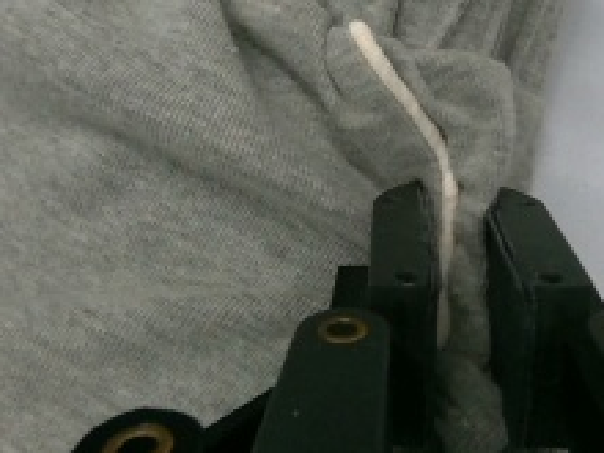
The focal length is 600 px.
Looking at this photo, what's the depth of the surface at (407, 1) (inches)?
4.1 in
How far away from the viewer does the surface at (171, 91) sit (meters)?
0.103 m
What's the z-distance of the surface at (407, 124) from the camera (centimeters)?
9.5 cm
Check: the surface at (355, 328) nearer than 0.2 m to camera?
yep
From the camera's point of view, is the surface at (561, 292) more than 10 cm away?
nope
